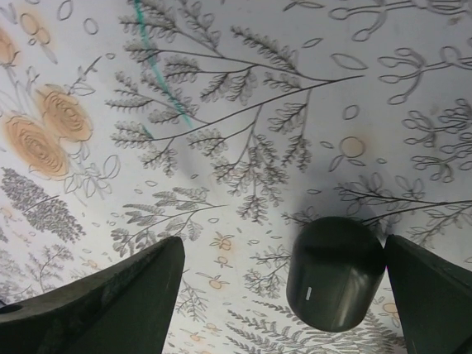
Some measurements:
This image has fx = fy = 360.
- Width across the charging case, please. Report lengths in cm.
- about 3.8 centimetres
- depth from camera for the charging case
Report lengths in cm.
- about 14.2 centimetres
